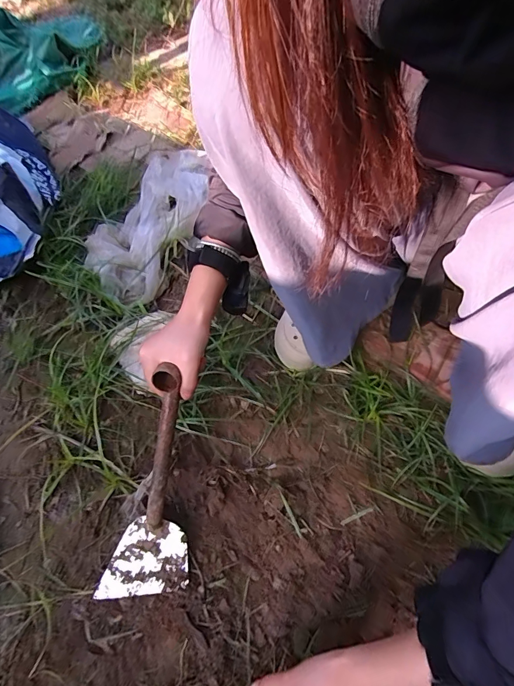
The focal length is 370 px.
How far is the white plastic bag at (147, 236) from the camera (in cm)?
71.9
